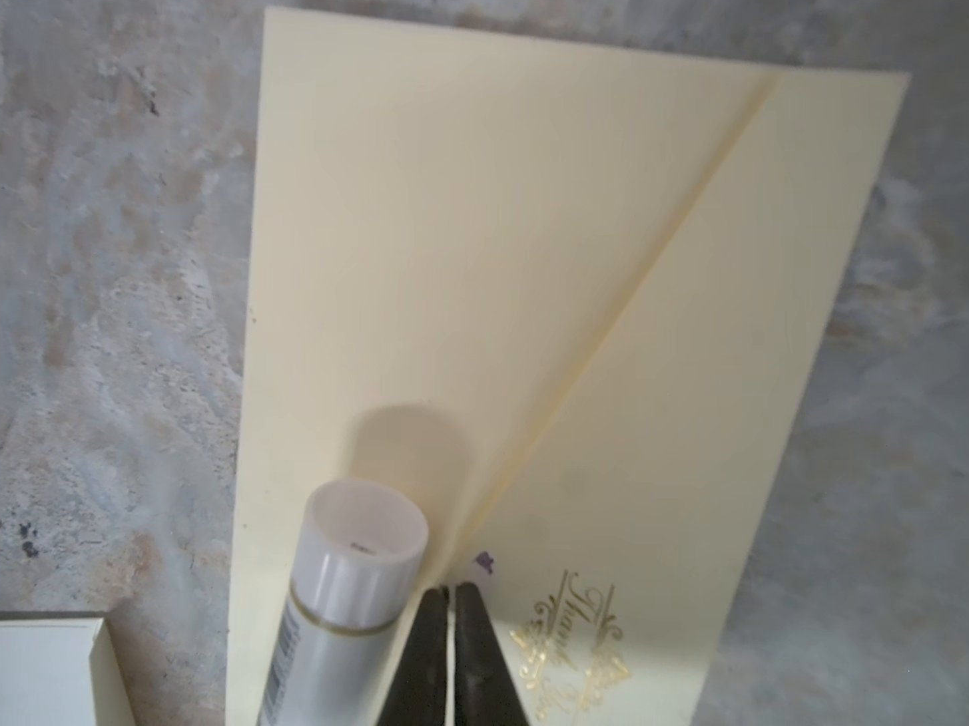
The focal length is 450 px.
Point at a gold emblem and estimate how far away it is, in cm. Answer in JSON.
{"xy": [573, 624], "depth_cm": 9.7}
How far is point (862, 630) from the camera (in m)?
0.086
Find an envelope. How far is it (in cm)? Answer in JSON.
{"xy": [555, 231], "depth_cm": 8.6}
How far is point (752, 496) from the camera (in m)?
0.086
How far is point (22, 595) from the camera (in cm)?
14.7
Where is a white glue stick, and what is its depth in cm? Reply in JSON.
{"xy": [338, 630], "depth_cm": 8.1}
